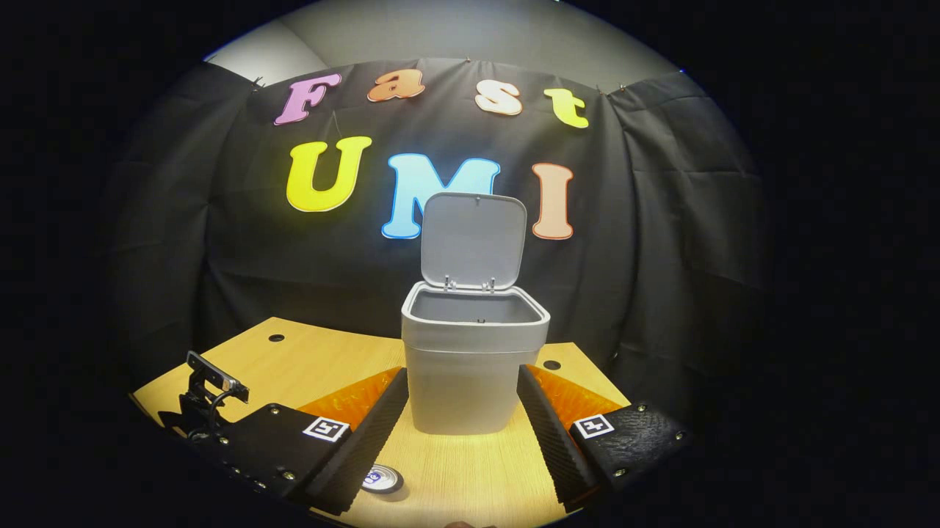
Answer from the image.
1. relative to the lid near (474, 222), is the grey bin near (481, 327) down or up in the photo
down
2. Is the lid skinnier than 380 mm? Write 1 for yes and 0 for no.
1
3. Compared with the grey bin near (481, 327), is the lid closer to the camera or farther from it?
farther
